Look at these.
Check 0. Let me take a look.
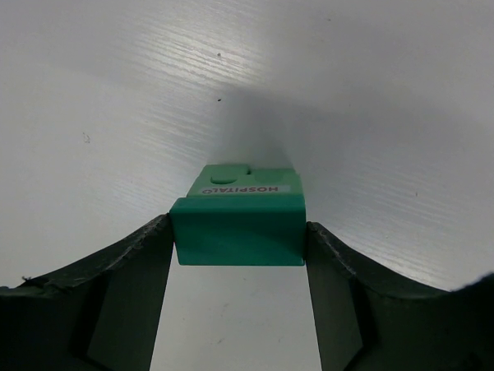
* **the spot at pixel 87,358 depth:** 7.3 cm
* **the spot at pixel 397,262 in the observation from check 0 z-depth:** 23.3 cm
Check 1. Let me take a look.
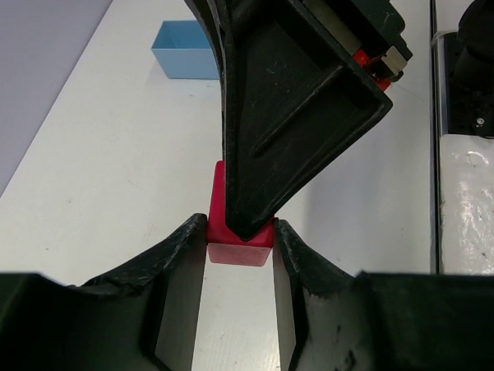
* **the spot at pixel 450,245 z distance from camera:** 38.9 cm
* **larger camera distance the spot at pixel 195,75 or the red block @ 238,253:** The spot at pixel 195,75
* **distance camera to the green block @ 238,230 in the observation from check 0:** 14.2 cm
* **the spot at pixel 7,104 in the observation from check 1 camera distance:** 57.8 cm
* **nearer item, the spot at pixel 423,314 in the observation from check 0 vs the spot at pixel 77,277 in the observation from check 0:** The spot at pixel 423,314 in the observation from check 0
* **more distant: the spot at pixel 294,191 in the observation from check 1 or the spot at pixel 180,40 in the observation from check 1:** The spot at pixel 180,40 in the observation from check 1
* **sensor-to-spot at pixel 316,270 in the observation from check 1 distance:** 8.6 cm
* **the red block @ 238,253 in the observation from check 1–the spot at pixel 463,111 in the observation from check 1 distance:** 46.3 cm
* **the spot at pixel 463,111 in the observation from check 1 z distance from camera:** 45.9 cm
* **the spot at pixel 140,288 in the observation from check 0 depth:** 10.7 cm
